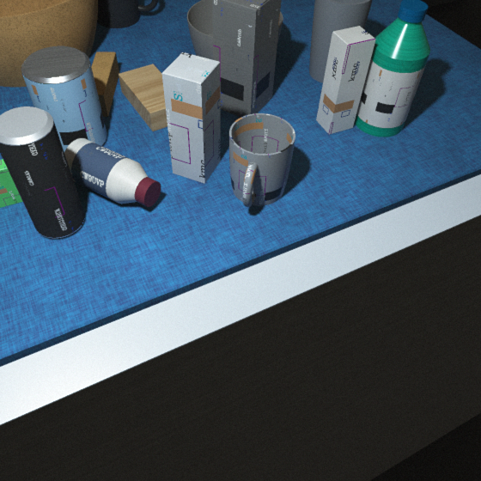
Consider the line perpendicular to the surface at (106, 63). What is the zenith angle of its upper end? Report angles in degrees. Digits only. 0
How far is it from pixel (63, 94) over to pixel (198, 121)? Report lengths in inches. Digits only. 6
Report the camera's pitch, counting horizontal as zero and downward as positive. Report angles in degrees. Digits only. 51
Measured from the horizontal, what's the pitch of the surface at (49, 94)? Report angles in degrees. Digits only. 90
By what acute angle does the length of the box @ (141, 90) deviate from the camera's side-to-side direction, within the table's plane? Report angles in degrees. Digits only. 58
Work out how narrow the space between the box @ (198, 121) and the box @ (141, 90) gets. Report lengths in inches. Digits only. 2
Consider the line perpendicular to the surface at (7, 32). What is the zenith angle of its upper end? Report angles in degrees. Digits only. 83
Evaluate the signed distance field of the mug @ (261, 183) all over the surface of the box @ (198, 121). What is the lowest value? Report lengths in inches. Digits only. 1
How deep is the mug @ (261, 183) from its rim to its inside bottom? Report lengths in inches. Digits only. 3
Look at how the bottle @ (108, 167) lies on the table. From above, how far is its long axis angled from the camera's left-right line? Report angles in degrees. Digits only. 30
